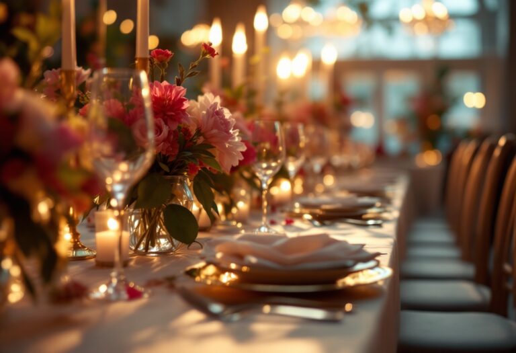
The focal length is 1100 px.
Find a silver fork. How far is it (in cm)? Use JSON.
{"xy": [255, 308], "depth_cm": 130.3}
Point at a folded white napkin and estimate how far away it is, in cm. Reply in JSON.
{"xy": [286, 252], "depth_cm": 145.5}
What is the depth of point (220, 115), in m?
1.674
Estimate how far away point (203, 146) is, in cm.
166.0
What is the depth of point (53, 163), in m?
1.096
